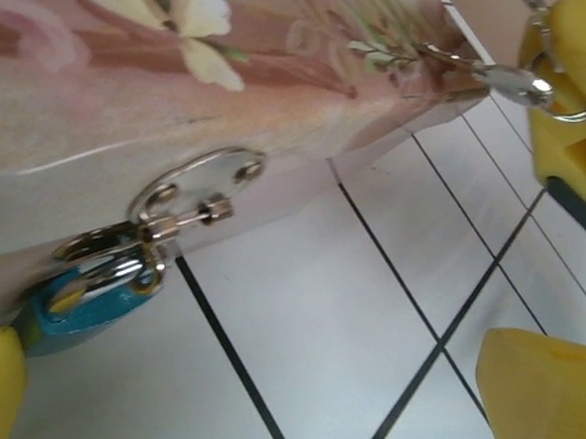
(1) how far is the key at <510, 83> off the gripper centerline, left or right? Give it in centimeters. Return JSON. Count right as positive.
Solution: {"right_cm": 5.5}
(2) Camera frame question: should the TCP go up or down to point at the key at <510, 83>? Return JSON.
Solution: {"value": "up"}
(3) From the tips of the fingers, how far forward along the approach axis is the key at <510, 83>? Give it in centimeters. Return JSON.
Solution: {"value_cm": 3.4}
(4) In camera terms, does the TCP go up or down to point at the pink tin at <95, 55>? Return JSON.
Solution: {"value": "up"}
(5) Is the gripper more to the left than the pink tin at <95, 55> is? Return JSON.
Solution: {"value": false}
